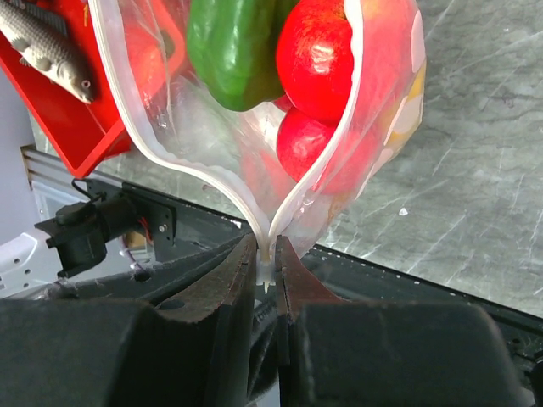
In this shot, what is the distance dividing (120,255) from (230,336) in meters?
0.633

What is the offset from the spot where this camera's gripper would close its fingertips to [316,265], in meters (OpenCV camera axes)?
(0.055, 0.064, 0.282)

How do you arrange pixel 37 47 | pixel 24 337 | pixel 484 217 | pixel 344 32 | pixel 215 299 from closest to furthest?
1. pixel 24 337
2. pixel 215 299
3. pixel 344 32
4. pixel 484 217
5. pixel 37 47

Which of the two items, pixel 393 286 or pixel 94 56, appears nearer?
pixel 393 286

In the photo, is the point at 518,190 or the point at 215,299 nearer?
the point at 215,299

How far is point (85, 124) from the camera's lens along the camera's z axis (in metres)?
0.514

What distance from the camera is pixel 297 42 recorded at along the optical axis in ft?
0.582

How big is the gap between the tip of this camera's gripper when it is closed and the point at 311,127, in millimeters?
101

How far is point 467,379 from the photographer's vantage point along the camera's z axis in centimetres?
2.9

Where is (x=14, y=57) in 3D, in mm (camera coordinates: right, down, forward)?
(-379, -208, 475)

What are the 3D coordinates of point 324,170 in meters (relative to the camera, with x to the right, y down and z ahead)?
(0.021, -0.014, 0.152)

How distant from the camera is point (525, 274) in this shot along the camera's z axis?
0.324 meters

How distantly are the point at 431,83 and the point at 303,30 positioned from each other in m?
0.182

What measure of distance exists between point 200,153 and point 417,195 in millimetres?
243

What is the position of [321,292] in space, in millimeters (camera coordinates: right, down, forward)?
(11, 23, 85)

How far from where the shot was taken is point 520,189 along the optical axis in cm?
30.1

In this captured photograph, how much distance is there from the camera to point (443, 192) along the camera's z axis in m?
0.333

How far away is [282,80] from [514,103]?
0.716 ft

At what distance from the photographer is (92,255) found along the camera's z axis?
1.538 feet

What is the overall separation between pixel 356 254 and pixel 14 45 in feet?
1.721

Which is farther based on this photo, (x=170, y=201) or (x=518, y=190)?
(x=170, y=201)

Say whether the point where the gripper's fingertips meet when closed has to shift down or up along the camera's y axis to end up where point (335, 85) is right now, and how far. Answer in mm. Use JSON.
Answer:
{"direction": "up", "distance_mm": 80}

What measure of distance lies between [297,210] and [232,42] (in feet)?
0.359

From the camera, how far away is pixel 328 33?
0.170 meters

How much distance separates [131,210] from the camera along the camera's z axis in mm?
543

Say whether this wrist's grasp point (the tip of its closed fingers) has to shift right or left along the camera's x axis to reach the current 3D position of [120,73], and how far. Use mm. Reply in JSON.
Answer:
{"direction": "left", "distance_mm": 76}

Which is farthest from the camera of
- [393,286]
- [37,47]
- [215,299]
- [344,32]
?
[37,47]
